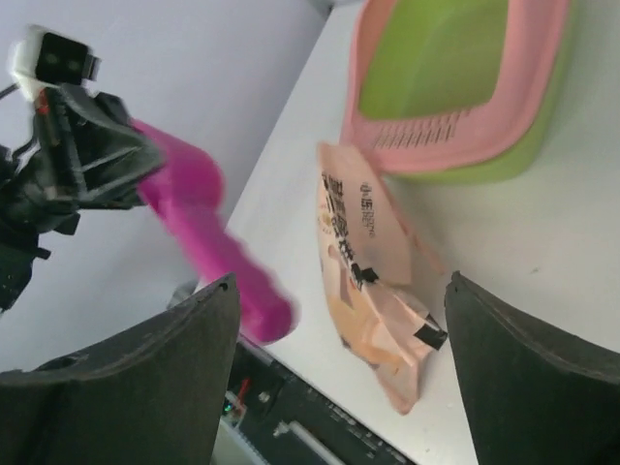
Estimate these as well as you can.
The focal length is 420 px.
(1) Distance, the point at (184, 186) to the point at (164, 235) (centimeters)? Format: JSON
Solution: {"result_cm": 66.6}
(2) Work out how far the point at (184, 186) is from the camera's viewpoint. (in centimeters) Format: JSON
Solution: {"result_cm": 26.4}
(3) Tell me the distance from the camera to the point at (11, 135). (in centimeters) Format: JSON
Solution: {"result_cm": 69.9}
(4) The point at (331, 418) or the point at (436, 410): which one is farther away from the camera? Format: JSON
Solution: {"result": "point at (331, 418)"}
